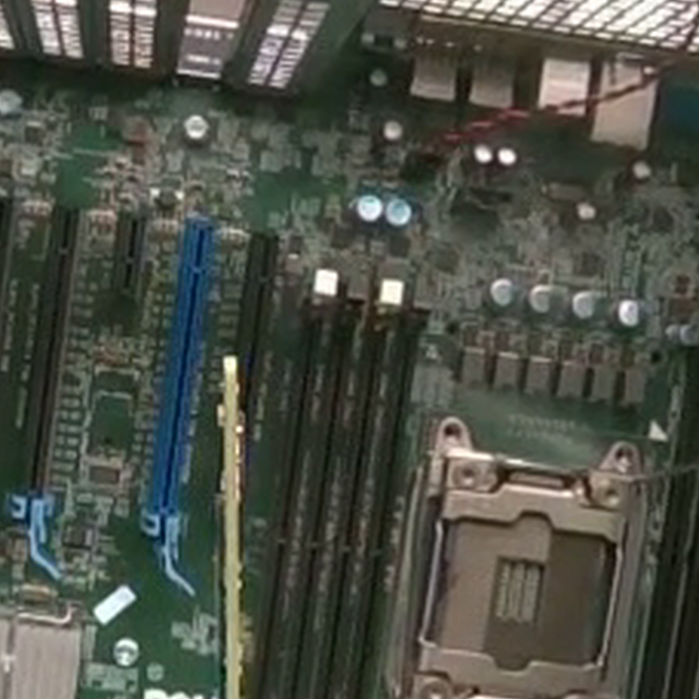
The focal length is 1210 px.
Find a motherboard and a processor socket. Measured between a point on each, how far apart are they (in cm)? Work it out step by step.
Motherboard: pixel (455, 344), depth: about 38.1 cm
Processor socket: pixel (522, 559), depth: about 38.2 cm
Gap in the image plane: about 7.1 cm
Depth gap = 38.2 - 38.1 = 0.1 cm
Straight-line distance = sqrt(gap in the image plane^2 + depth gap^2) = sqrt(7.1^2 + 0.1^2) = 7.1 cm
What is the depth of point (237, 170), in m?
0.376
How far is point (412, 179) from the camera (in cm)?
37.8
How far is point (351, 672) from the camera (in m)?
0.381
